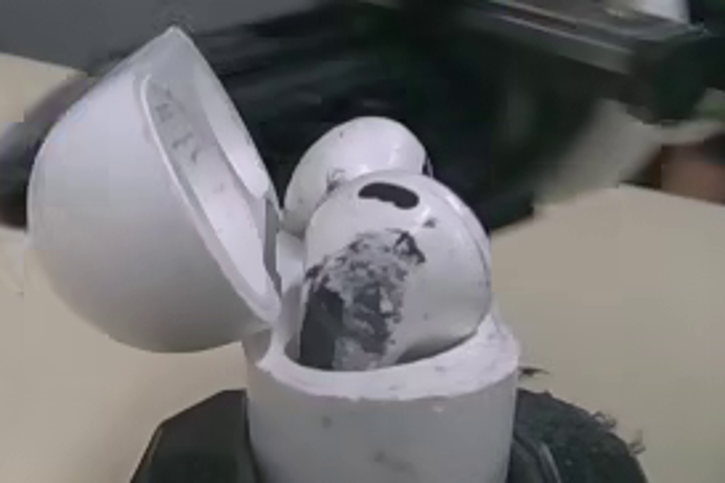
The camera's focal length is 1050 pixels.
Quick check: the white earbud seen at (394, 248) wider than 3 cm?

no

